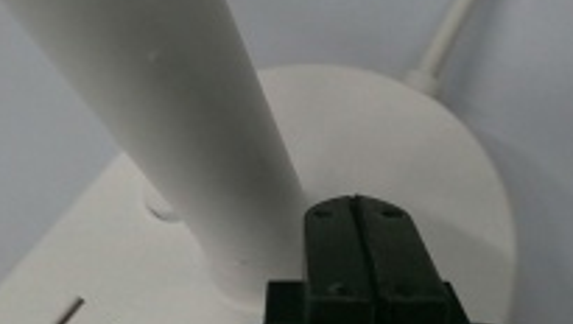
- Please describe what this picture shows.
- The picture shows a close view of a pale, thick post rising from a white base with a rounded end and a cord attached, with a dark gripper's closed fingers at the bottom edge.
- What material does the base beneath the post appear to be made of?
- It appears to be made of smooth plastic or painted metal.
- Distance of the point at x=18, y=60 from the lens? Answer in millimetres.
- 224 mm.
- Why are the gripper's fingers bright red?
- They are black, not red.
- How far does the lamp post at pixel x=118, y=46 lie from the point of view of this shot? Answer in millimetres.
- 67 mm.
